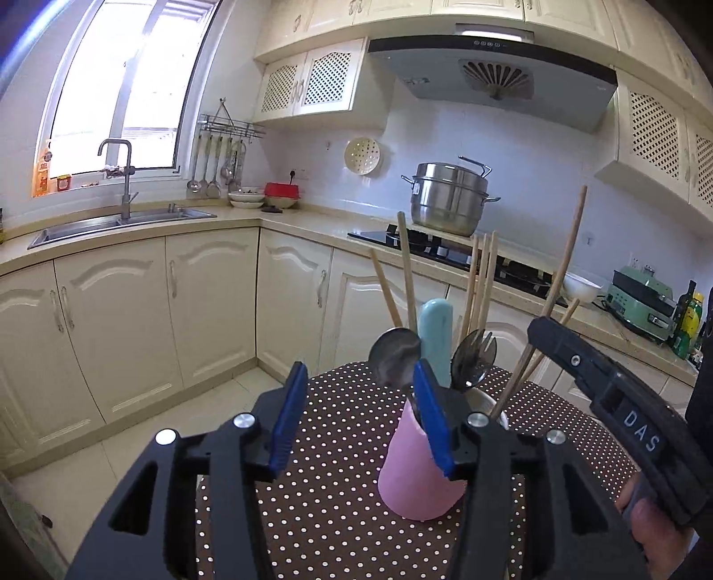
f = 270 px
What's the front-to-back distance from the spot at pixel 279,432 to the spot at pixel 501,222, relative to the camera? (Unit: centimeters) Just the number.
97.0
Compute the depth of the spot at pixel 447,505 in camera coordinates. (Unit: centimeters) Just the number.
16.7
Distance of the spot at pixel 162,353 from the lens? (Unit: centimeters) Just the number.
81.7
